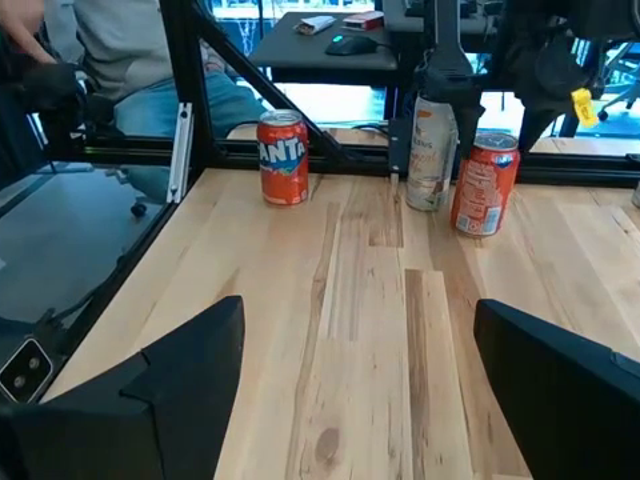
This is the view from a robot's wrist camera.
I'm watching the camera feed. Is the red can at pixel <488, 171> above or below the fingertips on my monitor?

The red can at pixel <488, 171> appears above the fingertips in the photo.

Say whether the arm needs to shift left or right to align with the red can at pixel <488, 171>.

Confirmed: right.

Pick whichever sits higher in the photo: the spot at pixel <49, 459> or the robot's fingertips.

The robot's fingertips are higher in the photo.

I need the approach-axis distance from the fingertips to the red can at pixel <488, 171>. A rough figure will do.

Approximately 15 in.

